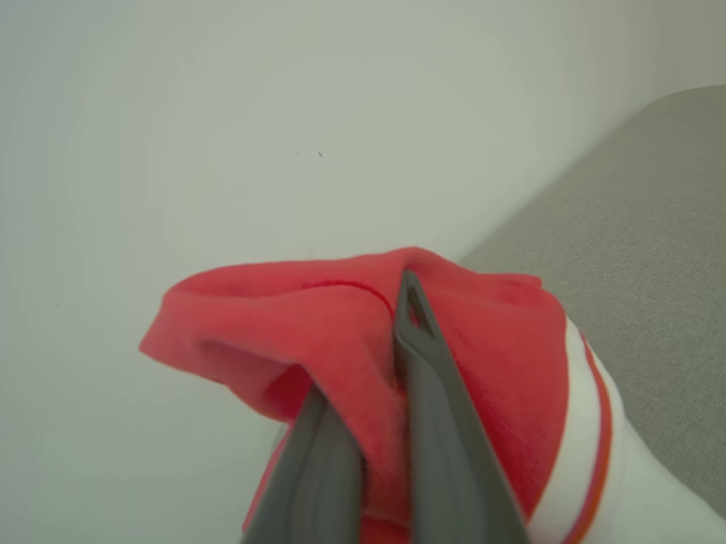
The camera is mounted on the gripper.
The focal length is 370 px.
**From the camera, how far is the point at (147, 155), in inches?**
Around 14.8 inches.

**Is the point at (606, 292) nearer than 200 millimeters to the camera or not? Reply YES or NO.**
NO.

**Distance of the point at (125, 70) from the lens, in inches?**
Approximately 13.6 inches.

